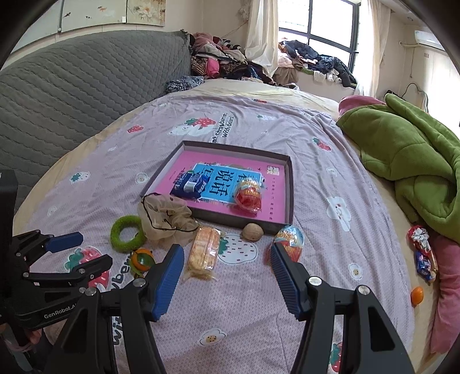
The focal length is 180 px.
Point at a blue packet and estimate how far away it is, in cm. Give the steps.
Location: (190, 185)
Opposite edges: (177, 180), (204, 190)
Apparent size = sqrt((204 - 177)**2 + (190 - 180)**2) = 29 px
Physical size ~ 6.1 cm
Distance = focal length * physical size / apparent size = 180 * 6.1 / 29 = 37.9 cm
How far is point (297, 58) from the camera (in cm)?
184.1
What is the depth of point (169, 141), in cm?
51.6
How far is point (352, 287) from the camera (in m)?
0.217
